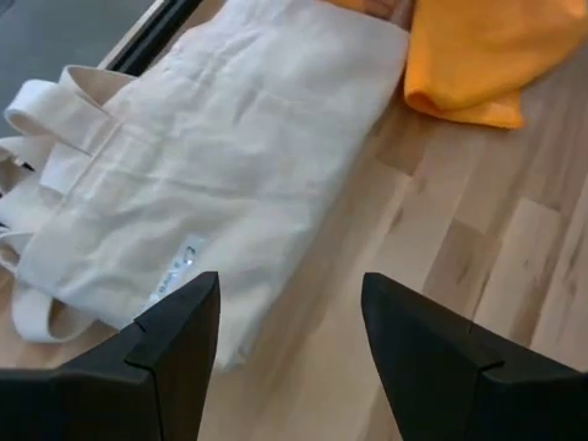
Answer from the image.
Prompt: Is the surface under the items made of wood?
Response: Yes, it looks like wood.

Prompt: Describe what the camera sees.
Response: An off-white fabric bag with handles lies on a wood-strip surface next to some orange cloth, with two black gripper fingers open at the bottom of the view.

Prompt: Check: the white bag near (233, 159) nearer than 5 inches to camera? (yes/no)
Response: No.

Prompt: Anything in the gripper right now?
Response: No, the jaws are open and empty.

